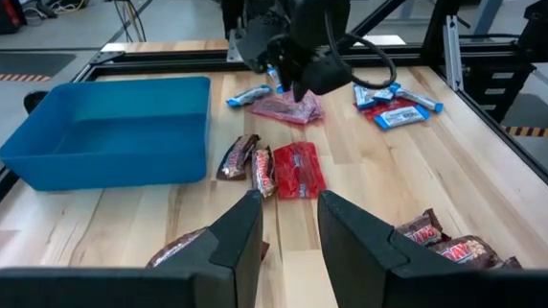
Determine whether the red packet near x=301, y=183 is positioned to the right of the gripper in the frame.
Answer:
yes
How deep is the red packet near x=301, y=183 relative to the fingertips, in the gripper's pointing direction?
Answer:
The red packet near x=301, y=183: 27.1 cm.
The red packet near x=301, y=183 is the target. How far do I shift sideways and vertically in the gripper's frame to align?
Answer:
The gripper should go 4.0 cm right and 12.7 cm down.
